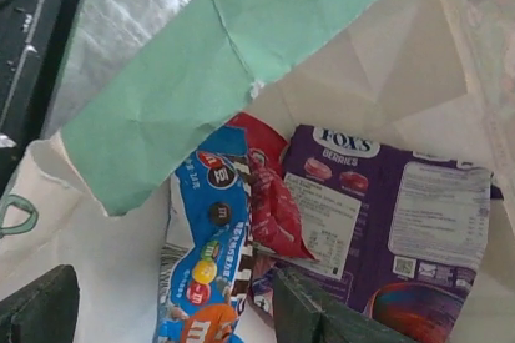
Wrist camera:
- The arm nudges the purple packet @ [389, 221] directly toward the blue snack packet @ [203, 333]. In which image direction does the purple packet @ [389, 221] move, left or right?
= left
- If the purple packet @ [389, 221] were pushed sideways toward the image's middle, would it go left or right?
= left
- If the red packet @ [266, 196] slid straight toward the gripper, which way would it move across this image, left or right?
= left
